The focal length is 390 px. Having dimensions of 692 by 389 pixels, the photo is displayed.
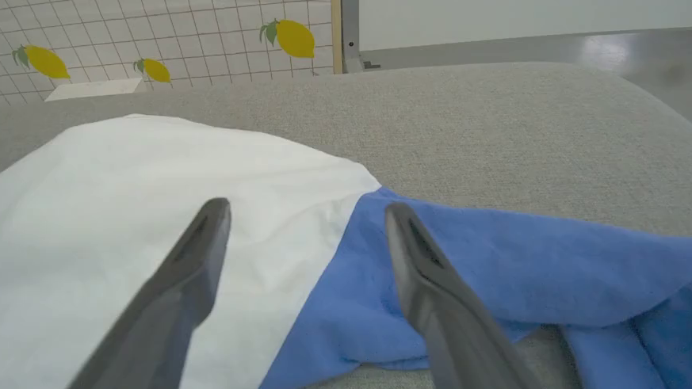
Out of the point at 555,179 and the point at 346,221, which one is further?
the point at 555,179

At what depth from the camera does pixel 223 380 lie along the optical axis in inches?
6.12

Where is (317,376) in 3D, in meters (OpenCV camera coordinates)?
(-0.012, 0.077, 0.168)

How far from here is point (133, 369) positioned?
58 mm

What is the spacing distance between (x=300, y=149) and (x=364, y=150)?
60 mm

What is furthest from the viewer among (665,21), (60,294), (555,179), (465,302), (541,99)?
(665,21)

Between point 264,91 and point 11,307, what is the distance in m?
0.272

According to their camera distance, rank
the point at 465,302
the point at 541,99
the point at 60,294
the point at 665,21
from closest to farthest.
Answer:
the point at 465,302 < the point at 60,294 < the point at 541,99 < the point at 665,21

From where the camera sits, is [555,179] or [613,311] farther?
[555,179]

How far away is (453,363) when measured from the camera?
0.229 ft

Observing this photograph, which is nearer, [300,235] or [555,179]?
[300,235]

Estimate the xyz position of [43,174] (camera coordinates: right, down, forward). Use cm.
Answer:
(-17.2, -1.1, 20.0)

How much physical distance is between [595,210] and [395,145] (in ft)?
0.433

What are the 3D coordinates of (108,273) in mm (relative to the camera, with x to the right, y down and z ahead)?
(-119, 41, 184)

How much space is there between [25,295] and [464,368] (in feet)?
0.676

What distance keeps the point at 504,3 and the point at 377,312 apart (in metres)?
1.037

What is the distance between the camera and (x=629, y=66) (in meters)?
1.107

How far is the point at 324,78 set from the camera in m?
0.394

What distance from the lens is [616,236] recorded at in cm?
19.5

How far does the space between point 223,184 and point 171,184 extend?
0.029 m

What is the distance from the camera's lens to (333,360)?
0.562 ft

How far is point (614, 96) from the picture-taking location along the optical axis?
373 millimetres

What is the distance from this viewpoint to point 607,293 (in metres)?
0.184
